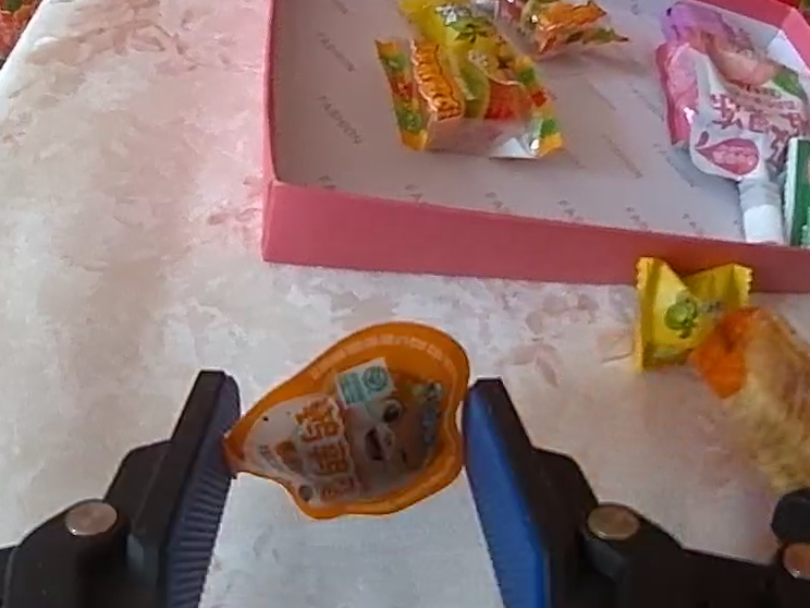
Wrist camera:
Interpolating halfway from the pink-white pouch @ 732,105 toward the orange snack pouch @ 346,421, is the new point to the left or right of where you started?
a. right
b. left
b. left
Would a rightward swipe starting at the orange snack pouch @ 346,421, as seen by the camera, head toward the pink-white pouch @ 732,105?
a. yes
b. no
a. yes
